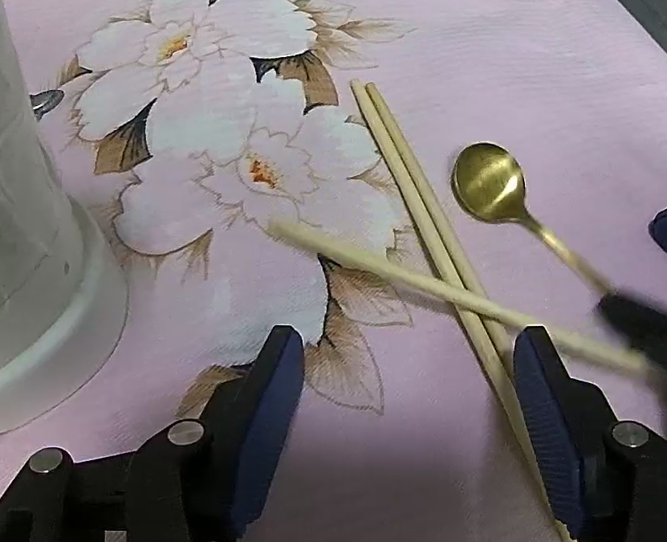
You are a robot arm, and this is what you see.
- I'd like the distance from the camera to pixel [380, 39]. Use inches. Round it.
- Maybe 8 inches.
- I'd like the distance from the camera to pixel [390, 328]. Use inches. Round it.
- Maybe 5 inches.
- I'd like the distance from the camera to pixel [449, 527]. Use inches. Round it.
- Maybe 4 inches.
- I'd like the distance from the camera to pixel [379, 416]. Use inches. Round it.
- Maybe 5 inches.
- I'd like the distance from the camera to pixel [582, 155]. Use inches. Round it.
- Maybe 7 inches.
- I'd like the distance from the camera to pixel [262, 48]. Use inches. Round it.
- Maybe 7 inches.
- From this vantage point, how far off is pixel [152, 79], in inches? Round it.
- Looks like 6 inches.
